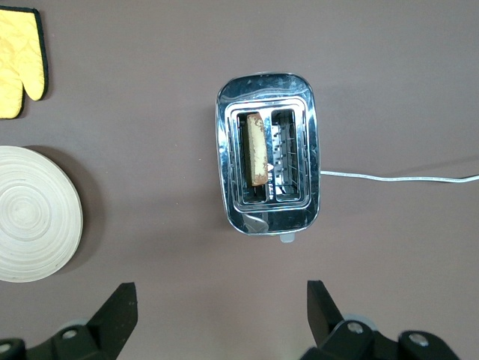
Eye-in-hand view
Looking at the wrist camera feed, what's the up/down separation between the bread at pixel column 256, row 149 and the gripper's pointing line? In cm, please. 7.5 cm up
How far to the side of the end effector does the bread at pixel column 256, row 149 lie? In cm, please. 3.4 cm to the right
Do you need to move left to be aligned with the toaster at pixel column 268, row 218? No
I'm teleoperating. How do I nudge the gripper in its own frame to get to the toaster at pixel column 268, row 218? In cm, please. 5.5 cm to the right, 3.2 cm down, 28.6 cm forward
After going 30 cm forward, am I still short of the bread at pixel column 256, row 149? No
